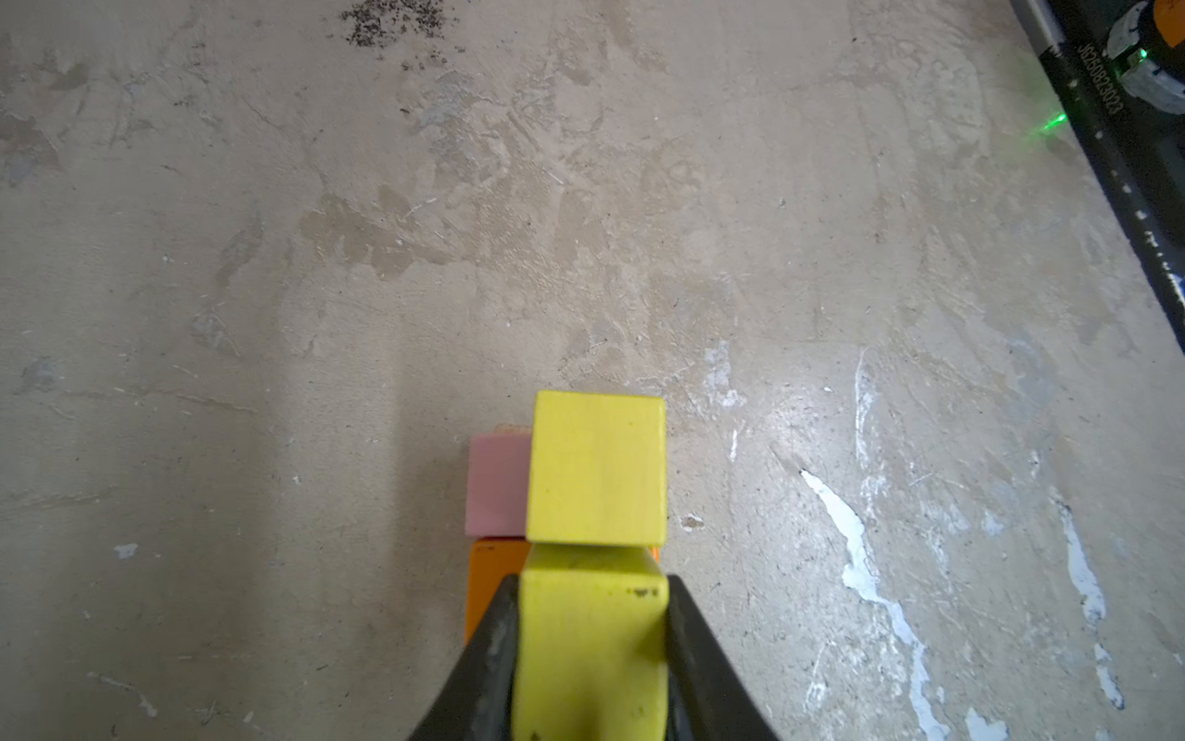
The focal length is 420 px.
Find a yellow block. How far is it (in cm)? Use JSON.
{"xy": [598, 443], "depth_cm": 9.0}
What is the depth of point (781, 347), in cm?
19.3
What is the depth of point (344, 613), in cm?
16.1
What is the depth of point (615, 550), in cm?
9.3
